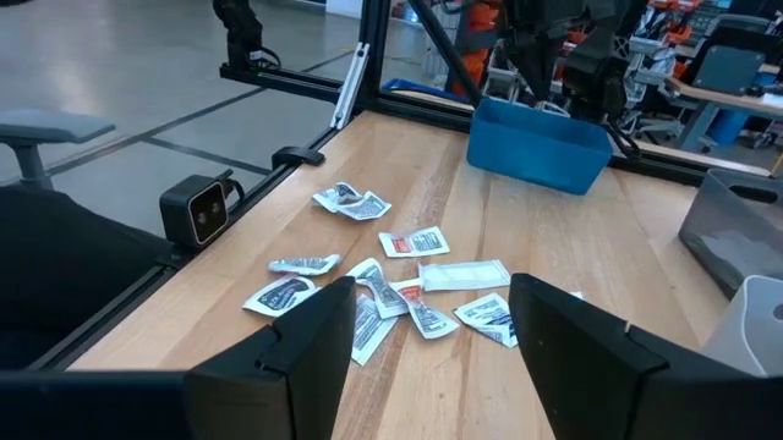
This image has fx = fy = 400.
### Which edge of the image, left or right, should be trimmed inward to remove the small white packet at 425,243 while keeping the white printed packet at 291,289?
right

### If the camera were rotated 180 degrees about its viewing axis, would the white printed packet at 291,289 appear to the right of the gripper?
yes

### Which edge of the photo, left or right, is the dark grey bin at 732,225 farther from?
left

